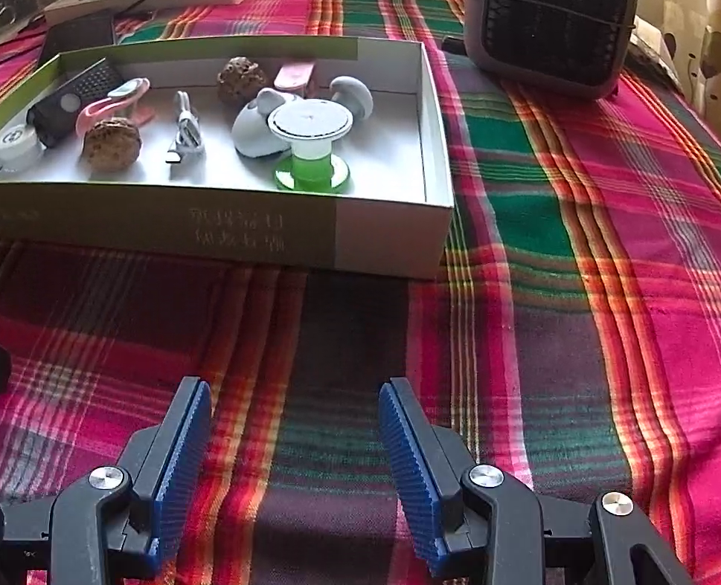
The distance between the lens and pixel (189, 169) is 20.2 cm.
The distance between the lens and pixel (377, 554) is 10.8 cm.
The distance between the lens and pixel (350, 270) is 16.8 cm.
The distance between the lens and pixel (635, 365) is 15.1 cm.
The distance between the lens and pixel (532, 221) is 19.3 cm.
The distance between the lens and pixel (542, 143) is 23.7 cm.
